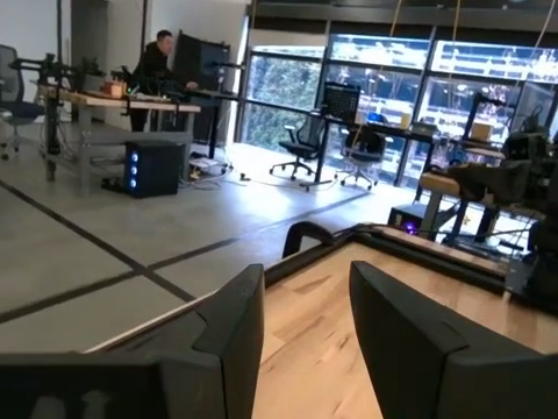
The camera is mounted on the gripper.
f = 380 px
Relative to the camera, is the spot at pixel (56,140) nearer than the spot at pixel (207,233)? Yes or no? No
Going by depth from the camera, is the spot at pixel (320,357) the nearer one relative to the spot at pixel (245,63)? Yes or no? Yes
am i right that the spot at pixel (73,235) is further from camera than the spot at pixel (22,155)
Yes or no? No
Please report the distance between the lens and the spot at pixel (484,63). 4.45 meters
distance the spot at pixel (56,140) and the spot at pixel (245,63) 3.09 meters
